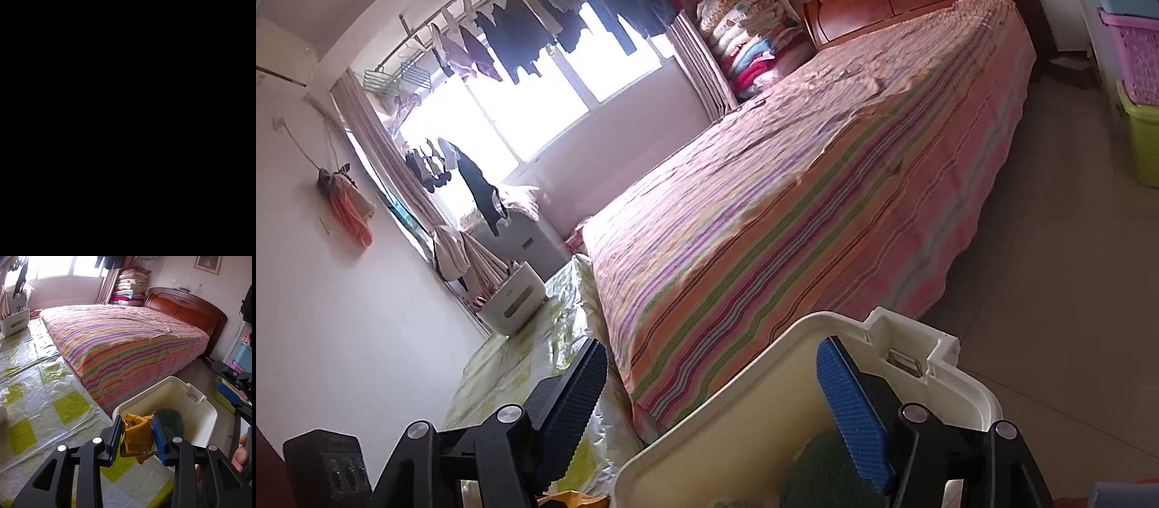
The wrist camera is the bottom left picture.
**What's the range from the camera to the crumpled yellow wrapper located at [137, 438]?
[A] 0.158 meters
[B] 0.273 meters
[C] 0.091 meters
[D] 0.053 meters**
C

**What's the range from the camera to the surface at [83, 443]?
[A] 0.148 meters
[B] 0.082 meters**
A

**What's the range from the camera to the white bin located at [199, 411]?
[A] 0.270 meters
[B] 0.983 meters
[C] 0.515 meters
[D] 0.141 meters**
A

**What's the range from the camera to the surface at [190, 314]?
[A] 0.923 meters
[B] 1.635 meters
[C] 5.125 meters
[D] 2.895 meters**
B

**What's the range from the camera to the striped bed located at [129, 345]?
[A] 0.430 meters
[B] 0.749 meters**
A

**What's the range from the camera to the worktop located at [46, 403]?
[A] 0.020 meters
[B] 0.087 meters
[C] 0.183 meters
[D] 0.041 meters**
C

